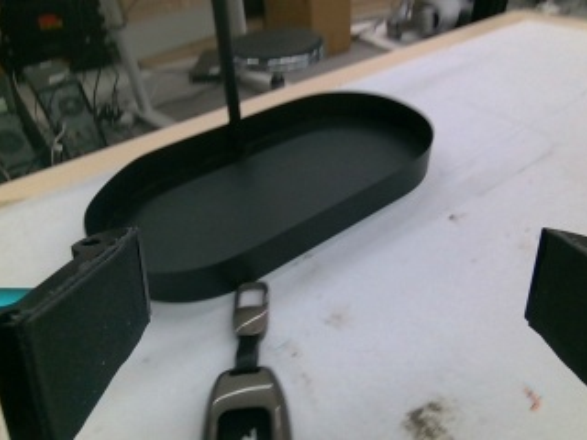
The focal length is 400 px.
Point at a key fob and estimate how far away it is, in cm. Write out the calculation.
Location: (246, 417)
Opposite edges: (210, 403), (285, 403)
Apparent span = 285 - 210 = 75 px
Physical span: about 3.6 cm
Depth = focal length * physical span / apparent span = 400 * 3.6 / 75 = 19.2 cm
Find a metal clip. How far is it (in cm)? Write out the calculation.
Location: (250, 316)
Opposite edges: (235, 309), (266, 309)
Apparent span = 266 - 235 = 31 px
Physical span: about 1.9 cm
Depth = focal length * physical span / apparent span = 400 * 1.9 / 31 = 24.5 cm
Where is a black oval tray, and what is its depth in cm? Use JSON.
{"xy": [235, 197], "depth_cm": 33.8}
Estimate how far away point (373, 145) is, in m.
0.38
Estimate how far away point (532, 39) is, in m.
0.58
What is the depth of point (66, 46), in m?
2.17
